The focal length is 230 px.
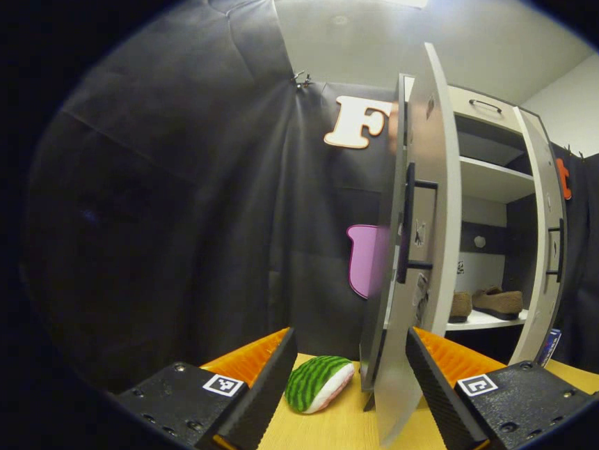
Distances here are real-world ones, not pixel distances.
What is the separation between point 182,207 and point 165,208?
50mm

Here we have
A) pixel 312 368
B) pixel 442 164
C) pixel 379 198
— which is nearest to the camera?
pixel 442 164

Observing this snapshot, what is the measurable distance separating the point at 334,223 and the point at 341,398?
2.247ft

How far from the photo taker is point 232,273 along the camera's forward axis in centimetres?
62.8

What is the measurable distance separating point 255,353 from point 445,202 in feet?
0.700

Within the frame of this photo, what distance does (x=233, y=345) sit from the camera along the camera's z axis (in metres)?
0.582

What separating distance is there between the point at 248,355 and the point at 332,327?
78.2 centimetres

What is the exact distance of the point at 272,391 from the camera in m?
0.081

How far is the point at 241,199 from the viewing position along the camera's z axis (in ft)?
2.172

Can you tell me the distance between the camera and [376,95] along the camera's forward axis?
0.843 meters

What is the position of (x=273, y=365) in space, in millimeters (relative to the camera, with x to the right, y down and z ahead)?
(-18, 81, 94)

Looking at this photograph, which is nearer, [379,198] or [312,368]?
[312,368]

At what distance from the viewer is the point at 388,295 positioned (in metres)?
0.383

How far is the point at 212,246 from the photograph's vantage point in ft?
1.800

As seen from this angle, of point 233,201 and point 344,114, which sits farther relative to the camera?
point 344,114

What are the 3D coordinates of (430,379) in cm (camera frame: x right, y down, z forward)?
(5.6, 8.5, 6.8)

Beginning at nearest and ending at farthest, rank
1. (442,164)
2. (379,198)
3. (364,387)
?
(442,164), (364,387), (379,198)

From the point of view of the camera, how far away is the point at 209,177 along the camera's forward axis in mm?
503

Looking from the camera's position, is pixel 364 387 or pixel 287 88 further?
pixel 287 88

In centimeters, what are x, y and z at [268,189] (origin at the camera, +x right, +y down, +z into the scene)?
(-11.3, -14.0, 76.5)

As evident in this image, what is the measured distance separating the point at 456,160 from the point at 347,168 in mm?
674

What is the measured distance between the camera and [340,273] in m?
0.799

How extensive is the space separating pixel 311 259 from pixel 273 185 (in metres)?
0.338
